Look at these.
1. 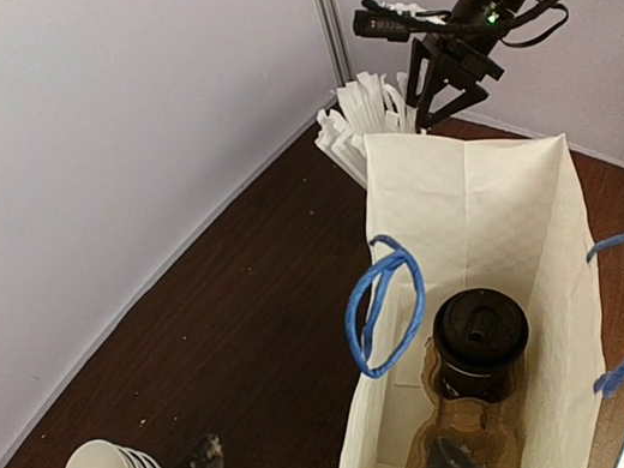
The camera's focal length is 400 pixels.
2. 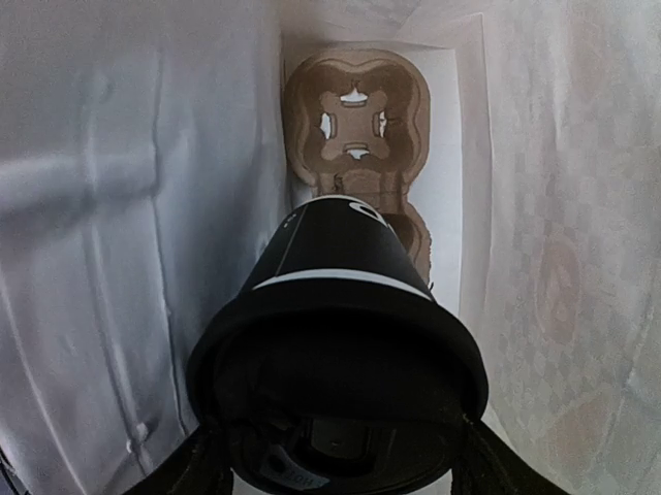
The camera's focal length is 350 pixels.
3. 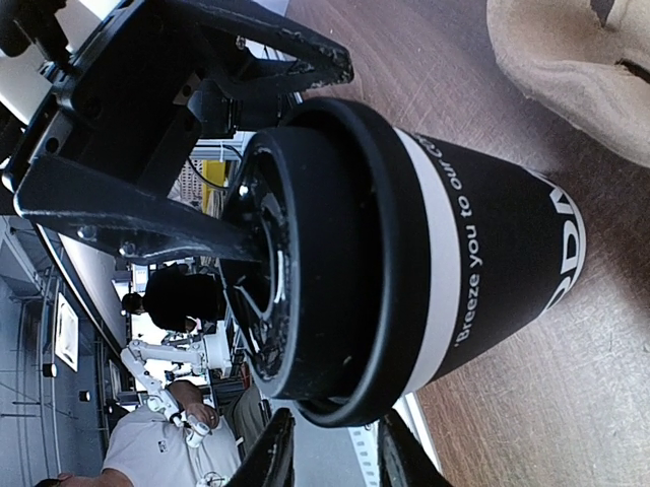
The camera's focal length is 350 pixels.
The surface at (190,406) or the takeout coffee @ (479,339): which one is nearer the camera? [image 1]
The takeout coffee @ (479,339)
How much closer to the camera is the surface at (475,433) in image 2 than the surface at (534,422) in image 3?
0.060 meters
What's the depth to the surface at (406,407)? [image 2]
0.068 meters
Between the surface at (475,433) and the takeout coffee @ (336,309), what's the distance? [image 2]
0.049 meters
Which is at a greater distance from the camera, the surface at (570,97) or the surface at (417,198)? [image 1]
The surface at (570,97)
